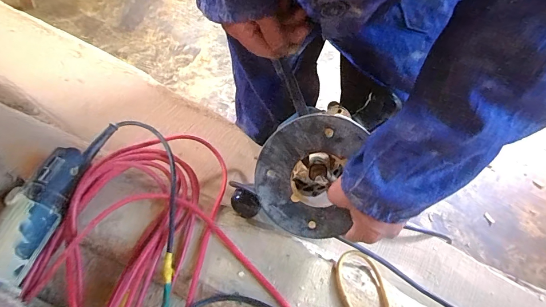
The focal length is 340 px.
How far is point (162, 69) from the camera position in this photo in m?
1.411

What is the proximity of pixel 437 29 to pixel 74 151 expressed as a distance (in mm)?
512

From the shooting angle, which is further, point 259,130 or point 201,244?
point 259,130

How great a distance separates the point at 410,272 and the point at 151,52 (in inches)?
52.90

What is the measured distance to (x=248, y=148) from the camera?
0.647 meters

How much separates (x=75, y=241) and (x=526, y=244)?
1.245 meters

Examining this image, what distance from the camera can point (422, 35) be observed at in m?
0.434

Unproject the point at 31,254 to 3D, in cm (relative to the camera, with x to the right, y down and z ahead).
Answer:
(-30.1, 12.6, 42.2)

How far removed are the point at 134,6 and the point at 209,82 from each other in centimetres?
66.8

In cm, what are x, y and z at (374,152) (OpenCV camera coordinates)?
(10.2, -0.1, 33.9)

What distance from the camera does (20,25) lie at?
75.7cm

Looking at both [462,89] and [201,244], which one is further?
[201,244]

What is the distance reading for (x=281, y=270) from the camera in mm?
467

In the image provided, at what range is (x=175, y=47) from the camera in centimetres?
148.4

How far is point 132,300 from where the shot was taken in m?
0.420

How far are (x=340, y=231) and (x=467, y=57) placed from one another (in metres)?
0.243

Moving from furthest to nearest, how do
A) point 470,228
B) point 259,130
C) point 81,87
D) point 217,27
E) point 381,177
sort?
point 217,27 > point 470,228 > point 81,87 > point 259,130 > point 381,177

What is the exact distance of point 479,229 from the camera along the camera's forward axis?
1.089 m

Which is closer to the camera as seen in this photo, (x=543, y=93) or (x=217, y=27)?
(x=543, y=93)

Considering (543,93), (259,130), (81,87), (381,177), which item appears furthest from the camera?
(81,87)

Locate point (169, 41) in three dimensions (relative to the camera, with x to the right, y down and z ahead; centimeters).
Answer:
(-45.7, -49.5, 150.2)

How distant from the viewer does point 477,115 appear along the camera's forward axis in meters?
0.282

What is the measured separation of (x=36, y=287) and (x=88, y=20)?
1.493 meters
